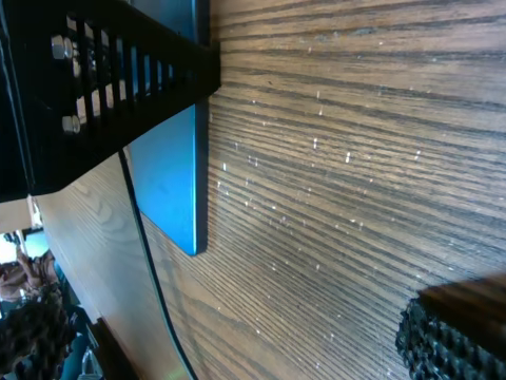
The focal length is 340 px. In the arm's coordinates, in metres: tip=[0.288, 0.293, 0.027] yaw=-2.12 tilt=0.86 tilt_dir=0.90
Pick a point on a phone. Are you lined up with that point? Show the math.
Phone: at (176, 181)
Going straight down, the gripper lands at: (328, 264)
Offset right in the image: about -0.095 m
Offset up in the image: about 0.009 m
Image right, in the arm's axes = (cos(yaw), sin(yaw)) = (cos(-2.12), sin(-2.12)) = (-0.522, -0.853)
Image up, in the arm's axes = (-sin(yaw), cos(yaw)) = (0.853, -0.522)
Move = offset right * image right + offset up * image up = -0.095 * (-0.522, -0.853) + 0.009 * (0.853, -0.522) = (0.057, 0.076) m
Goal = tip + move = (0.288, 0.293) + (0.057, 0.076) = (0.345, 0.369) m
Length of the move = sqrt(0.057^2 + 0.076^2) = 0.095 m
Lined up (within 0.02 m)? 0.095 >= 0.02, so no
